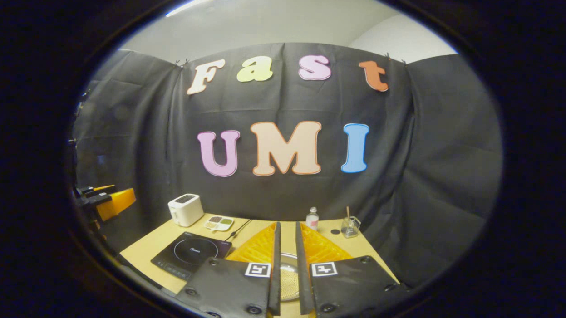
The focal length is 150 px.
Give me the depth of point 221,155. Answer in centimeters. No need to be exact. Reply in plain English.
Point 221,155 is at a depth of 82cm.
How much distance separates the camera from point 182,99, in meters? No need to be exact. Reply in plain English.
Point 182,99 lies at roughly 0.80m from the camera.
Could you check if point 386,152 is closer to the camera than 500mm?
no
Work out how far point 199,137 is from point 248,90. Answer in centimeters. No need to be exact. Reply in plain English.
The distance separating point 199,137 and point 248,90 is roughly 45cm.
